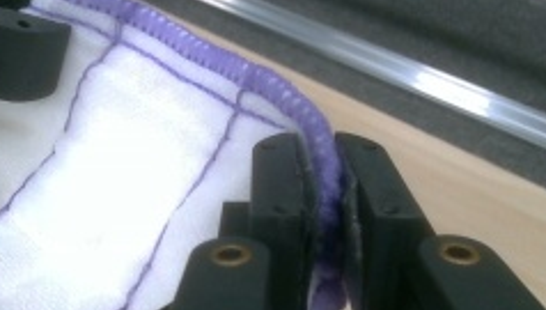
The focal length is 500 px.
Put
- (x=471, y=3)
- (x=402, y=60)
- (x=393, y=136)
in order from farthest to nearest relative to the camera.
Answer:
(x=471, y=3), (x=402, y=60), (x=393, y=136)

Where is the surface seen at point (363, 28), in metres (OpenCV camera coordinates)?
(0.237, -0.330, 1.296)

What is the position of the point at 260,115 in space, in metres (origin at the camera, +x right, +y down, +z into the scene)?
(-0.003, -0.009, 0.117)

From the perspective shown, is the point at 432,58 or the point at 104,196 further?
the point at 432,58

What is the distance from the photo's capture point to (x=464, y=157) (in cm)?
33.3

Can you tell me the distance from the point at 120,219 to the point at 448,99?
1094mm

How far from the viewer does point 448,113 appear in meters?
1.14

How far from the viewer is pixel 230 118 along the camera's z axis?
0.400 ft

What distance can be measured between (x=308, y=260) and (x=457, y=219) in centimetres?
25.2

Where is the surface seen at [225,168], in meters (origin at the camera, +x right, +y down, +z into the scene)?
(-0.012, 0.003, 0.126)

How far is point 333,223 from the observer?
90 mm

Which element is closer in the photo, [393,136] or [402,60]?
[393,136]

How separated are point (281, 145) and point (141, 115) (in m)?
0.05

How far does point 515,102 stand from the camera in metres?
1.14

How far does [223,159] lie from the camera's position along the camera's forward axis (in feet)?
0.41

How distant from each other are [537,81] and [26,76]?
1.28 metres

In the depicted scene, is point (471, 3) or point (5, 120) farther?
point (471, 3)

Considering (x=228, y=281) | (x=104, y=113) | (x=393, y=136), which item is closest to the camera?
(x=228, y=281)

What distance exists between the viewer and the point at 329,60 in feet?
4.06

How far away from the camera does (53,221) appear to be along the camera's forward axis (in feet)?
0.51

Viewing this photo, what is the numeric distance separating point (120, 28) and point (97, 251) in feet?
0.24

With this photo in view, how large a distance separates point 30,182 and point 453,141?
1.06 metres

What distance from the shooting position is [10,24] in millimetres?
99
